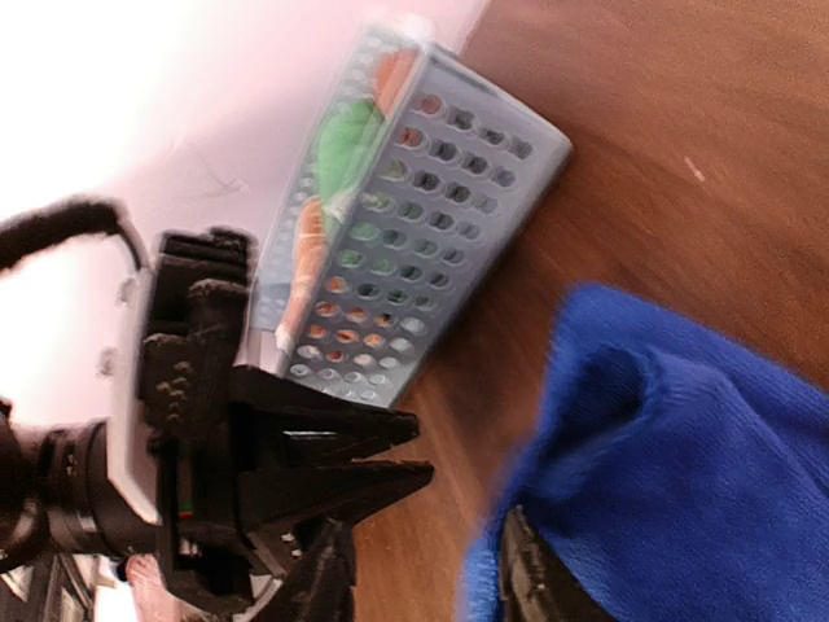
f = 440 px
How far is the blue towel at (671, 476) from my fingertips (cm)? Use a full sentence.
The Euclidean distance from the gripper fingertips to the blue towel at (671, 476) is 7 centimeters.
